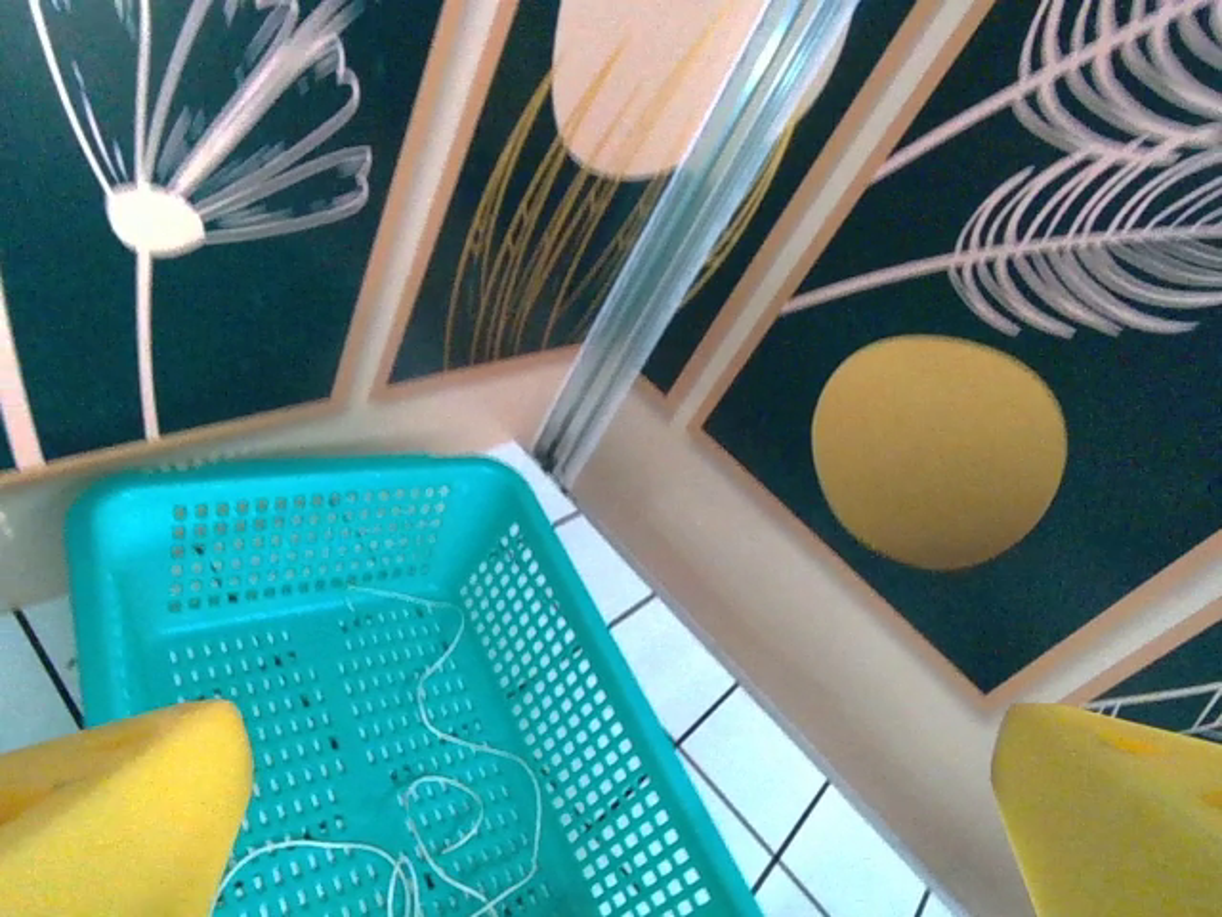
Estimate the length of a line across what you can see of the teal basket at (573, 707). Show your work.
Physical size ≈ 27.0 cm
Edges: (83, 686), (638, 686)
Apparent size = 638 − 83 = 555 px
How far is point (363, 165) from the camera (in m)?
0.371
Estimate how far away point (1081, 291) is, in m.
0.465
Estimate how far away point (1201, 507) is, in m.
0.457
